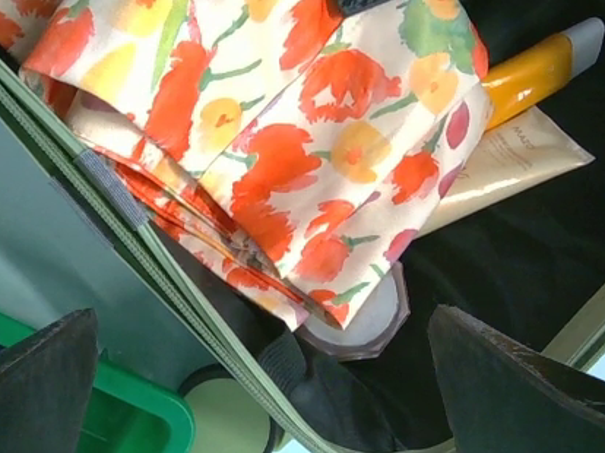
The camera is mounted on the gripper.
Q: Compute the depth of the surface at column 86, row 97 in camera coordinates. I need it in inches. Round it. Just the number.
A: 8
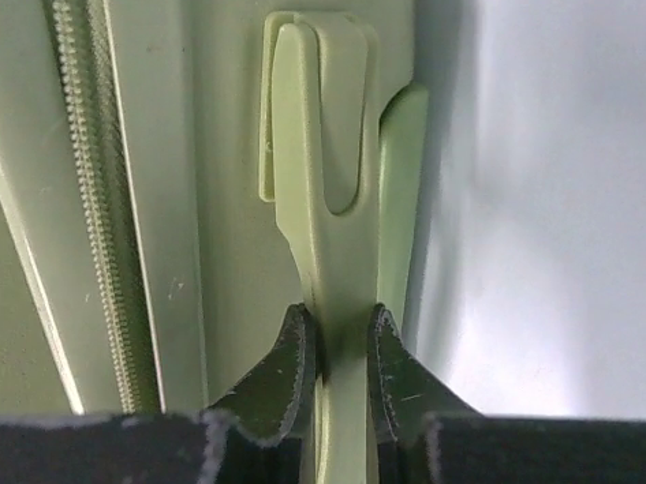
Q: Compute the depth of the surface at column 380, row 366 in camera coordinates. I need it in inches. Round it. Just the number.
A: 4
